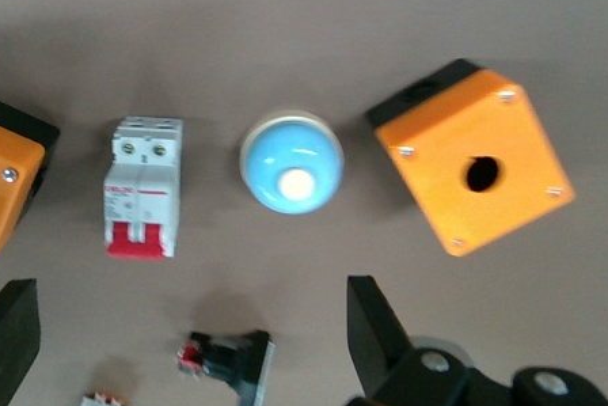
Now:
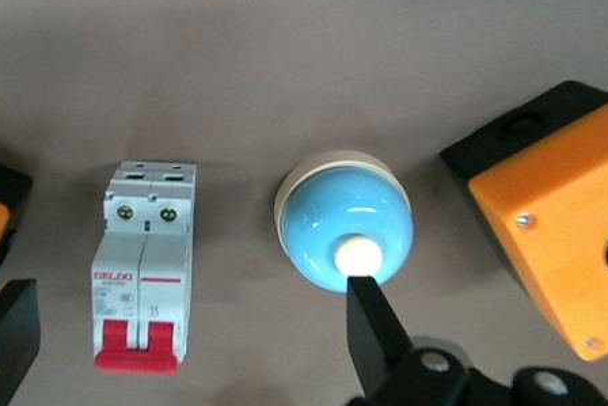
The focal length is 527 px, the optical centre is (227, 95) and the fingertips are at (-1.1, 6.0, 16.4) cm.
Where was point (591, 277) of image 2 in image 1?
[455, 194]
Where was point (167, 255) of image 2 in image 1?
[157, 176]
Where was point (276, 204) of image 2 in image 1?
[241, 150]
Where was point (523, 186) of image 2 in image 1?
[408, 129]
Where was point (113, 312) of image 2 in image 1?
[119, 216]
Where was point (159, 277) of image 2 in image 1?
[151, 191]
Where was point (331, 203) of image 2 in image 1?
[280, 146]
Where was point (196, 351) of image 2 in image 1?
[182, 264]
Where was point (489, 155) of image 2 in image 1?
[394, 110]
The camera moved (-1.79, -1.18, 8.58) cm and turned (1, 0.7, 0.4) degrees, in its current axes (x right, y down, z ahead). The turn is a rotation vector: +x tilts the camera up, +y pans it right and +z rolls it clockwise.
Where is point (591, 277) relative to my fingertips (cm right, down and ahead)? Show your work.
Match in image 1: (455, 194)
Lens distortion: small
With the camera's turn undone = (455, 194) rotated by (-1, -0.7, -0.4) degrees = (449, 201)
Shift in x = 449 - 591 = -142 px
Pixels from centre = 449 - 227 = 222 px
Depth = (focal length * move right - pixels from centre * move ahead) / shift = (527 * (-1.79) - 222 * 8.58) / (-142) = (-943.33 - 1904.76) / (-142) = -2848.09 / (-142) = 20.1 cm
Right of the camera: about 14.1 cm
Down from the camera: about 7.0 cm
From the fingertips = (right, down, depth) - fingertips = (14.1, 7.0, 20.1) - (-1.1, 6.0, 16.4) = (15.2, 1.0, 3.7) cm
Between the fingers? no
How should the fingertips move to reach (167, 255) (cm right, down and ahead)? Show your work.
Match in image 1: (157, 176)
Lens distortion: small
With the camera's turn undone = (157, 176) rotated by (-1, -0.7, -0.4) degrees = (151, 186)
Shift in y = 186 - 255 = -69 px
Pixels from centre = 186 - 95 = 91 px
Depth = (focal length * move down - pixels from centre * move ahead) / shift = (527 * (-1.18) - 91 * 8.58) / (-69) = (-621.86 - 780.78) / (-69) = -1402.64 / (-69) = 20.3 cm
Right of the camera = (x - centre x) * depth / focal length = (167 - 227) * 20.3 / 527 = -2.3 cm
Down from the camera = (y - centre y) * depth / focal length = (255 - 95) * 20.3 / 527 = 6.2 cm
From the fingertips = (right, down, depth) - fingertips = (-2.3, 6.2, 20.3) - (-1.1, 6.0, 16.4) = (-1.2, 0.2, 3.9) cm
Between the fingers? no
